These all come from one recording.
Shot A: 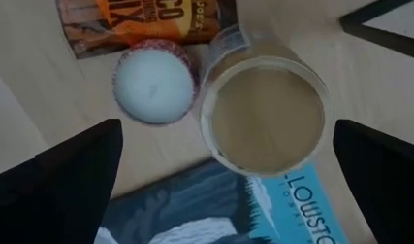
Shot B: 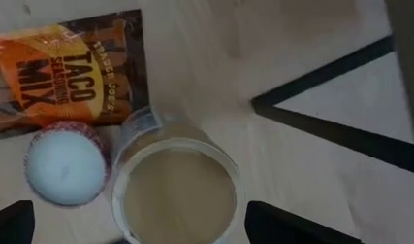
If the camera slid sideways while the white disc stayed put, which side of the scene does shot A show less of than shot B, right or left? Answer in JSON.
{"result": "right"}

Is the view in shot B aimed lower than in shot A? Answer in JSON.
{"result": "no"}

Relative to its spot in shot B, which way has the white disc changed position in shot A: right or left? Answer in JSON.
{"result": "right"}

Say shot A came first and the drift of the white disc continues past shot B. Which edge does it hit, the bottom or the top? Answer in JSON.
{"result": "the bottom"}

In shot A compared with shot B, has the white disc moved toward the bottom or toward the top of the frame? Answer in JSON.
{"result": "toward the top"}

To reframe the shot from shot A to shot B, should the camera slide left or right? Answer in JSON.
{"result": "right"}

